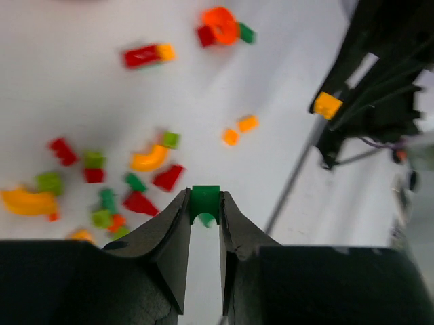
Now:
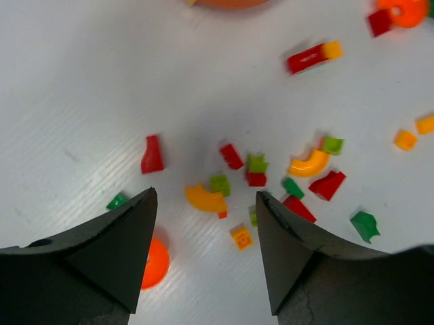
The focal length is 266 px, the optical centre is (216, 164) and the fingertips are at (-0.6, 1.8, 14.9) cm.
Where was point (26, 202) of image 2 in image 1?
out of view
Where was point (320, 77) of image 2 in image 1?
[156, 76]
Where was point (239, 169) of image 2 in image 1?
[72, 165]
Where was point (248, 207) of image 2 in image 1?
[87, 207]
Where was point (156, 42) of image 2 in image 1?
out of view
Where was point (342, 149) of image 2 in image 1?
[179, 144]
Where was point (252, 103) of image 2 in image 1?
[86, 95]
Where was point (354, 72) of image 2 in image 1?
[186, 75]
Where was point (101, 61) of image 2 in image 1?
out of view
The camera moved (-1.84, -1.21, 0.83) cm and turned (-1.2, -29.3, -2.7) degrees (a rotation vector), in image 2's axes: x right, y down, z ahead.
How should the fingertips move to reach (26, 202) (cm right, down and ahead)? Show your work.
Match in image 1: out of view, so can't triangulate
Depth ≈ 22.4 cm
Right of the camera ≈ -16.2 cm
Down from the camera ≈ 3.2 cm
From the fingertips = (right, down, depth) − fingertips = (-16.2, 3.2, 22.4) − (-0.6, 1.8, 14.9) = (-15.6, 1.4, 7.5) cm
If I closed now, would that point be between the fingertips? no
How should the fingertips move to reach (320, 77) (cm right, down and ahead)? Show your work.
Match in image 1: (156, 76)
Lens distortion: small
With the camera's turn undone = (156, 76) rotated by (1.2, 29.3, 2.7) degrees = (300, 68)
Shift in x = 300 − 320 = -20 px
Pixels from centre = 300 − 216 = 84 px
Depth = (focal length × move right − pixels from centre × move ahead) ÷ shift = (266 × (-1.84) − 84 × 0.83) ÷ (-20) = (-489.44 − 69.72) ÷ (-20) = -559.16 ÷ (-20) = 28.0 cm
Right of the camera = (x − centre x) × depth ÷ focal length = (320 − 216) × 28.0 ÷ 266 = 10.9 cm
Down from the camera = (y − centre y) × depth ÷ focal length = (77 − 164) × 28.0 ÷ 266 = -9.2 cm
From the fingertips = (right, down, depth) − fingertips = (10.9, -9.2, 28.0) − (-0.6, 1.8, 14.9) = (11.5, -11.0, 13.1) cm
If I closed now, would that point be between the fingertips? no
